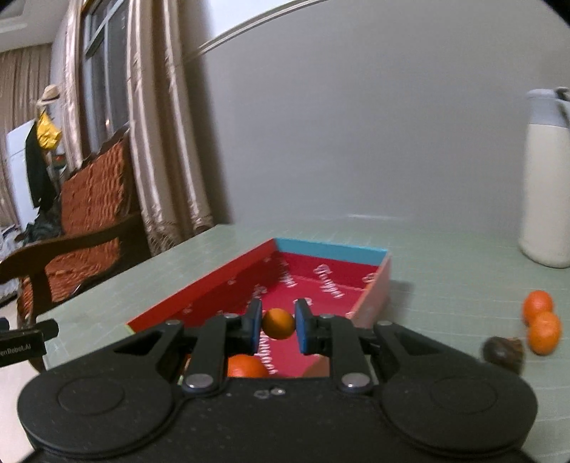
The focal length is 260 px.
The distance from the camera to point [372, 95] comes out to 458 millimetres.
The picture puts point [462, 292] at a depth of 276 millimetres.
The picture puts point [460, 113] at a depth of 370 millimetres.
